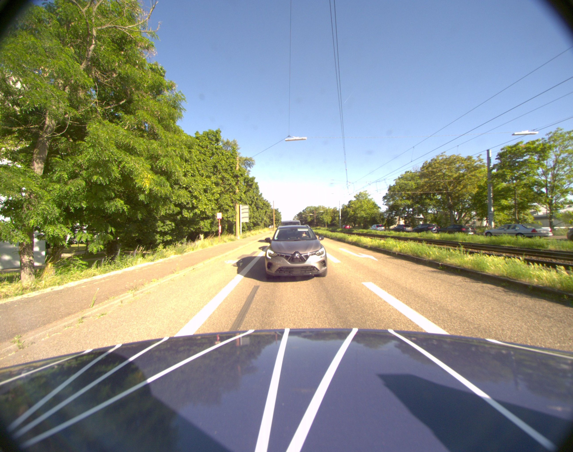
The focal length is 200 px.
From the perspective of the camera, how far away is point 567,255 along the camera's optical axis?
911 cm

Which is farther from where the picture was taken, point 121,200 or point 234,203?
point 234,203

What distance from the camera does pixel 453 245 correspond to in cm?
1453

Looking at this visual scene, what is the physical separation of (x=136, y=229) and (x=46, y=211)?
14.7 feet

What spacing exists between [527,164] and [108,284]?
1441 inches

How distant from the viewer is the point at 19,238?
552 centimetres

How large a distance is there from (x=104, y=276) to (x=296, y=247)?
22.9 feet

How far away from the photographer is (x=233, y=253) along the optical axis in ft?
44.0

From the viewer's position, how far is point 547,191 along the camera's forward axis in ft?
84.7

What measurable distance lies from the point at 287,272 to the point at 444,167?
3585 cm

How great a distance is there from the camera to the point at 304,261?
516 cm

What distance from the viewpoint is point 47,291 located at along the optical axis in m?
5.49

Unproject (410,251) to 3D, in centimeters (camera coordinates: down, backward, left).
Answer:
(102, -888, -544)

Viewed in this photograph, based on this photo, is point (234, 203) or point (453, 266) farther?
point (234, 203)

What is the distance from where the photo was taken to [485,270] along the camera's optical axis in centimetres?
530

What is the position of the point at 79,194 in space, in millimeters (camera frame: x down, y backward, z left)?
(-1001, -5982, 6200)

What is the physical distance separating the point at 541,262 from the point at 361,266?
6.73 meters

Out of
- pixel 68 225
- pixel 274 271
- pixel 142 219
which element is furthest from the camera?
pixel 142 219

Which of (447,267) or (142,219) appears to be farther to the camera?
(142,219)

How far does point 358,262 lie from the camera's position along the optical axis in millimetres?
8715

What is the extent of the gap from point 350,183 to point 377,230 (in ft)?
28.4

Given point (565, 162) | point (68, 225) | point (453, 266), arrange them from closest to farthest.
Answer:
point (453, 266)
point (68, 225)
point (565, 162)

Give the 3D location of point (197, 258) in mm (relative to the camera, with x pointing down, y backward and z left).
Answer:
(1650, -10913, 4896)
